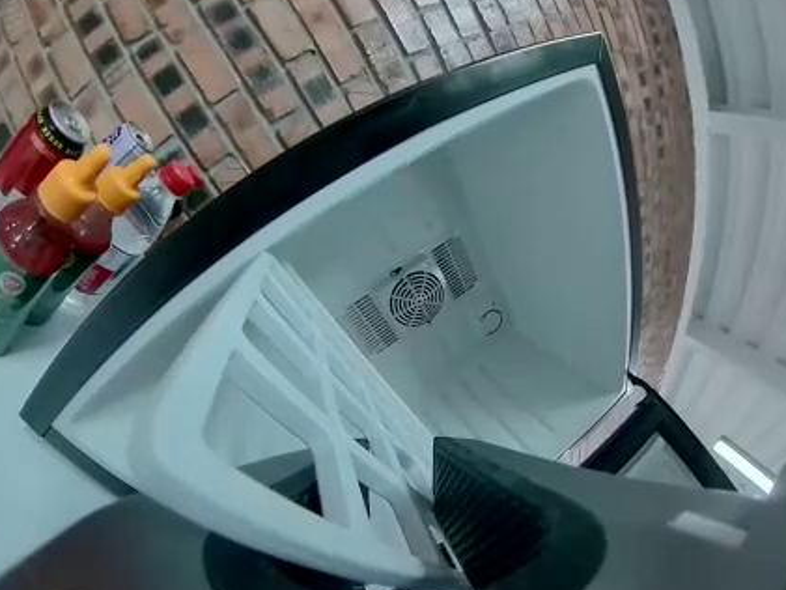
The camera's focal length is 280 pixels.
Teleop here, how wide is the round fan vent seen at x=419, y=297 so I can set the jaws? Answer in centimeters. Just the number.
7.8
